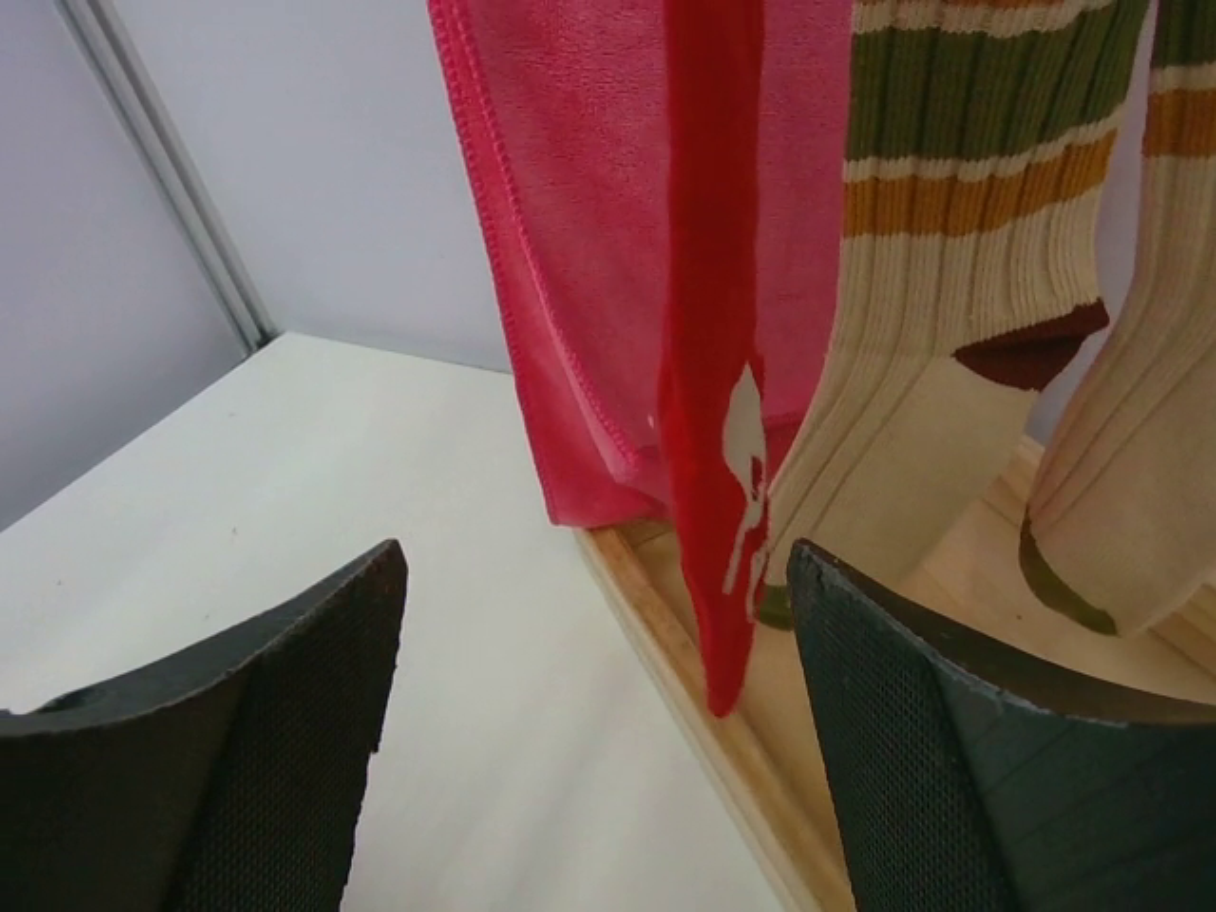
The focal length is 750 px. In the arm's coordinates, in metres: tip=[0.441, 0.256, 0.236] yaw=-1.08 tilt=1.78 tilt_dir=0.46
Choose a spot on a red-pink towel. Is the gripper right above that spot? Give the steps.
Red-pink towel: at (555, 80)
Where the gripper would land: below the picture
Offset right in the picture ≈ -0.005 m
Offset up in the picture ≈ 0.175 m
Picture right, in the arm's axes = (cos(yaw), sin(yaw)) = (cos(-1.08), sin(-1.08)) = (0.471, -0.882)
Picture up, in the arm's axes = (-sin(yaw), cos(yaw)) = (0.882, 0.471)
Move = offset right × picture right + offset up × picture up = -0.005 × (0.471, -0.882) + 0.175 × (0.882, 0.471) = (0.152, 0.087) m
New position = tip + move = (0.441, 0.256) + (0.152, 0.087) = (0.593, 0.343) m
Length of the move = √(0.152² + 0.087²) = 0.175 m
Lined up (within 0.02 m)? 0.175 ≥ 0.02, so no
